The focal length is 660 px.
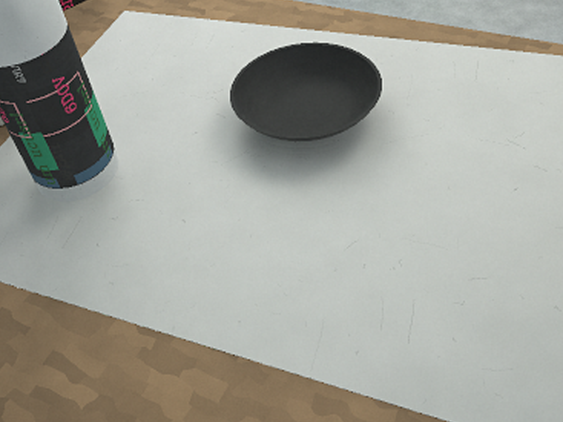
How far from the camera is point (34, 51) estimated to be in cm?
40.7

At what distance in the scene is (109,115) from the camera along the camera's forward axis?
22.40 inches

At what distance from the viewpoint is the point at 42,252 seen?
47.3 cm

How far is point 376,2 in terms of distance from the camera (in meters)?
2.221

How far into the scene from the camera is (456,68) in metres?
0.561

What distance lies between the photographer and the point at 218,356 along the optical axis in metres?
0.406

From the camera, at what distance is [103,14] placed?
0.687 meters

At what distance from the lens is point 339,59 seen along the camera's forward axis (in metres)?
0.558

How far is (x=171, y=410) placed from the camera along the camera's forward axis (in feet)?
1.268
